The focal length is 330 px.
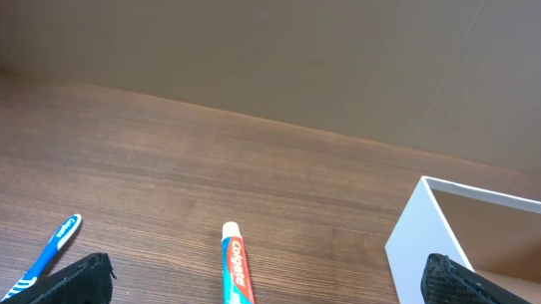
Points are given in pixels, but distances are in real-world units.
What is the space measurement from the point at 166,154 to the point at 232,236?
19.2 cm

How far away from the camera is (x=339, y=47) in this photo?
54.8cm

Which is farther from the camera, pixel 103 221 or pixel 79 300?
pixel 103 221

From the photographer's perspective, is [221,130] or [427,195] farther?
[221,130]

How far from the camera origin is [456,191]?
32.1cm

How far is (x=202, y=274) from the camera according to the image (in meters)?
0.292

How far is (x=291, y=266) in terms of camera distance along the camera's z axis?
320 mm

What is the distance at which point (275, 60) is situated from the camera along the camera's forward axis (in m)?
0.567

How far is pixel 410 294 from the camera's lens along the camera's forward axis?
286 mm

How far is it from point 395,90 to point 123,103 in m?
0.481

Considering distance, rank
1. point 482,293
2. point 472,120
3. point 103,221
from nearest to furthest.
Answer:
point 482,293
point 103,221
point 472,120

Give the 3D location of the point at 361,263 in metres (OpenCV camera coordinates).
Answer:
(0.097, 0.119, 0.342)

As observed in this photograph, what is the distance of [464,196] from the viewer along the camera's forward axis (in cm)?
32.2

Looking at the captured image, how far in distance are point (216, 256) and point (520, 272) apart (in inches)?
13.36

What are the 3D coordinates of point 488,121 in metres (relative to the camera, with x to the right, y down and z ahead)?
(0.401, -0.057, 0.593)

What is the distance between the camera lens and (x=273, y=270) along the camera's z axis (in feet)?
1.024

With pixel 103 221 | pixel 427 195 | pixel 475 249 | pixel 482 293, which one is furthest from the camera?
pixel 475 249

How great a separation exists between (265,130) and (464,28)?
36.4 cm

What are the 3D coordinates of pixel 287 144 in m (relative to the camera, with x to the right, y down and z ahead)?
(0.029, -0.013, 0.551)

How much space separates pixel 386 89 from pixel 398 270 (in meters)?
0.354

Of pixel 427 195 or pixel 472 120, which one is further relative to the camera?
pixel 472 120

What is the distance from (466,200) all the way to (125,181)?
375 mm

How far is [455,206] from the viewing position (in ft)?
1.077
